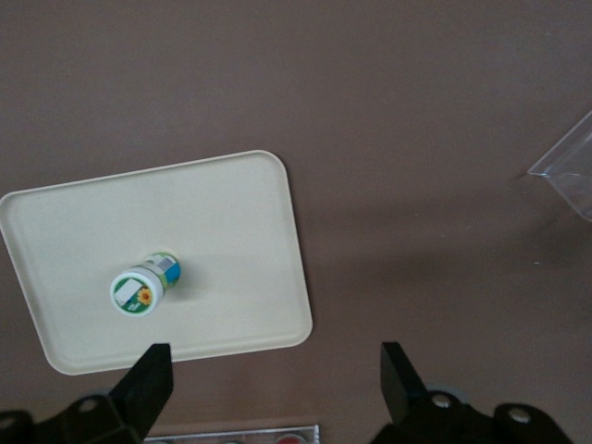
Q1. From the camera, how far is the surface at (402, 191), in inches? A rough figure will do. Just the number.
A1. 18

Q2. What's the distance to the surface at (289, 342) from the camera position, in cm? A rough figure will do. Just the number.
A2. 49

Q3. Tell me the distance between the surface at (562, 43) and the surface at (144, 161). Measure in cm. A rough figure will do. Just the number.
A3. 52

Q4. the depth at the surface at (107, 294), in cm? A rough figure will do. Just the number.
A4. 49

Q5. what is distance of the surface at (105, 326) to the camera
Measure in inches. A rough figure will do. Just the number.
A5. 20

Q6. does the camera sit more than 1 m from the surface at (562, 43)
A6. nope

